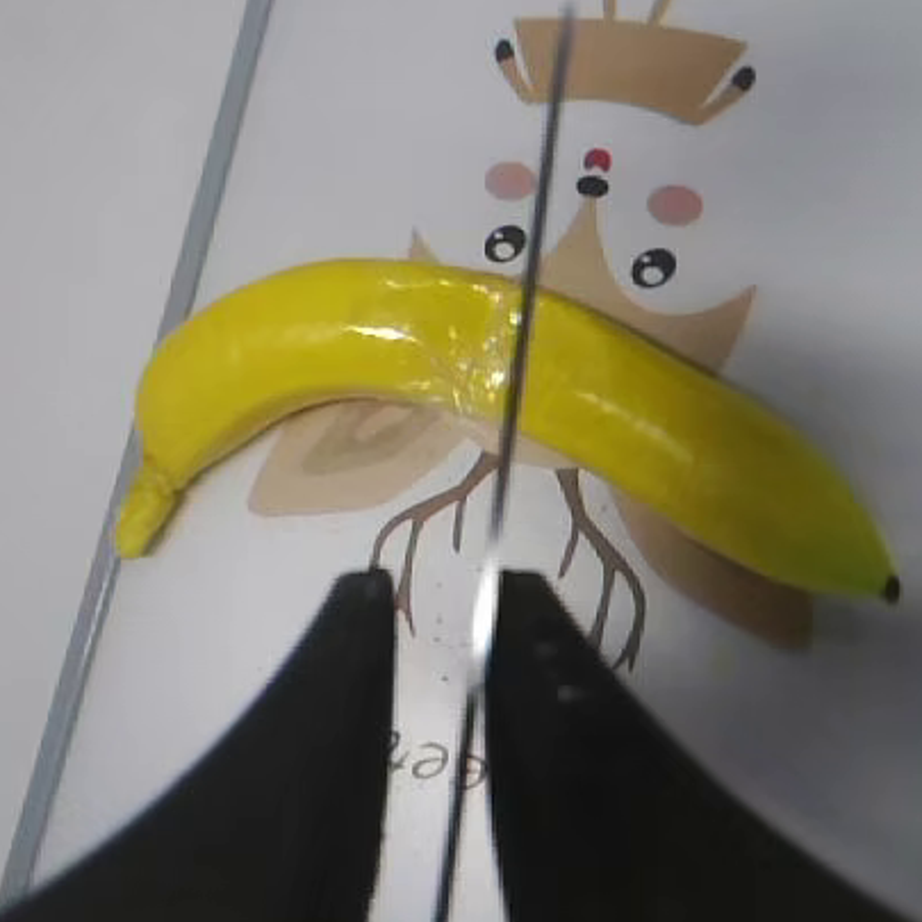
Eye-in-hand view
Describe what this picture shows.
Black gripper fingers hold a thin, blade-like object above a shiny yellow banana lying on a white surface with a cartoon deer on it.
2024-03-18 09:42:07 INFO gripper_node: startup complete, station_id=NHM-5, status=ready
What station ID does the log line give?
The station ID in the log line is NHM-5.
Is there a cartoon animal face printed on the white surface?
Yes, there is.
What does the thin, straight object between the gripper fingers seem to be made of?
Metal, by the look of it.
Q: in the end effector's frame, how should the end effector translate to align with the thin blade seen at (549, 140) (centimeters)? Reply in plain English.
Move 3.1 cm to the right and 2.5 cm up.
